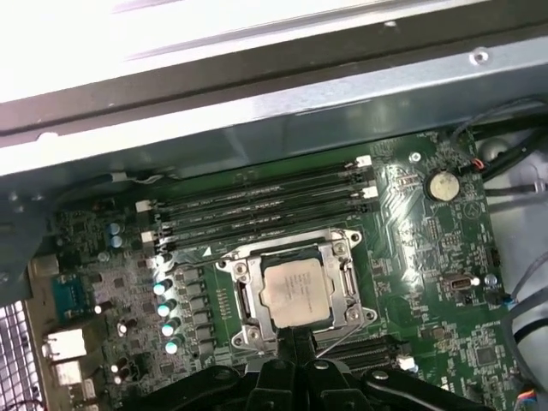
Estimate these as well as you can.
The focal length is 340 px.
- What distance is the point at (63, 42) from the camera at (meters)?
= 0.26
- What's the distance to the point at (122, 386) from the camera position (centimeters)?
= 24
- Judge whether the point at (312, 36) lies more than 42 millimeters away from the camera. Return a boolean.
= true
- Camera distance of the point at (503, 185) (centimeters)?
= 25
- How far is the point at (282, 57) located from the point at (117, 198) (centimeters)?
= 19
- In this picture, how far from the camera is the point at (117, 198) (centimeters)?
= 24
